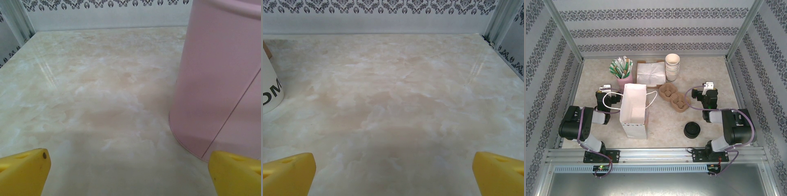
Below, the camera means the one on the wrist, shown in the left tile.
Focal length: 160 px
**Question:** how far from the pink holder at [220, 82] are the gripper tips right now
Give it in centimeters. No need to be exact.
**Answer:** 7 cm.

